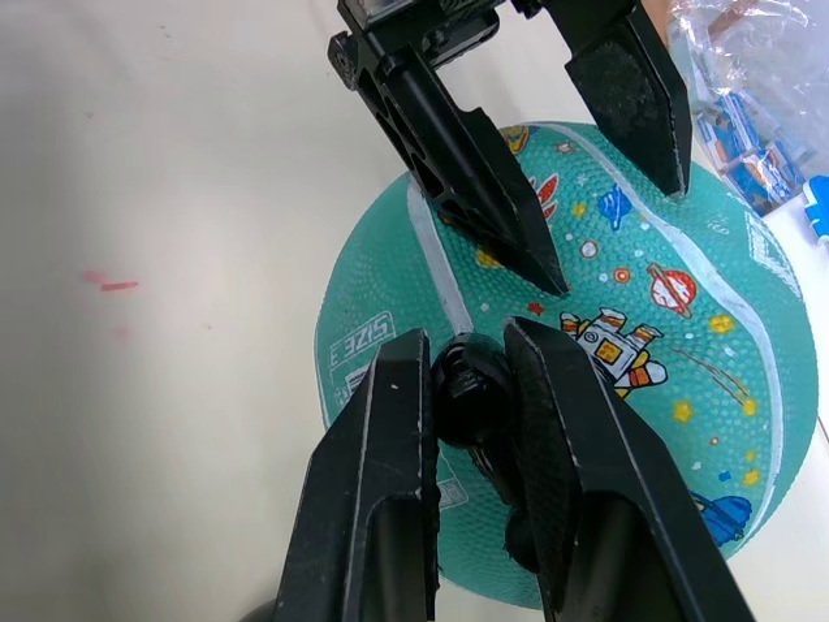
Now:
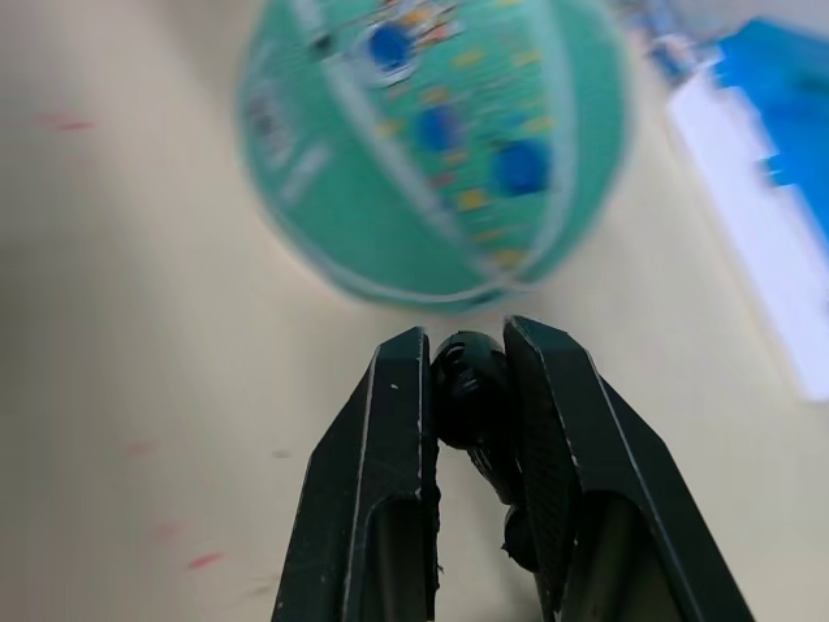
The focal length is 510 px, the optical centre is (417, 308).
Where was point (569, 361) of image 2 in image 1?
on the gripper
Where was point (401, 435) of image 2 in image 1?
on the gripper
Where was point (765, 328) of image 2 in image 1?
out of view
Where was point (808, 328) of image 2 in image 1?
out of view
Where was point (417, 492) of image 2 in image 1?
on the gripper
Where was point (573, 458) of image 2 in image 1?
on the gripper
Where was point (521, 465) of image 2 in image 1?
on the gripper
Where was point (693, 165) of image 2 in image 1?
hidden
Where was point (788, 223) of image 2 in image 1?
out of view
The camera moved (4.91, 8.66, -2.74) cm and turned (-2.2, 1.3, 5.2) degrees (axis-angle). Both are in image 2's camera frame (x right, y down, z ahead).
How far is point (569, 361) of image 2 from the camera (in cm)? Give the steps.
In image 1: it moves with the camera, so can't triangulate
Depth ≈ 7.6 cm
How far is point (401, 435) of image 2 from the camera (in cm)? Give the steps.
In image 1: it moves with the camera, so can't triangulate
Depth ≈ 6.6 cm
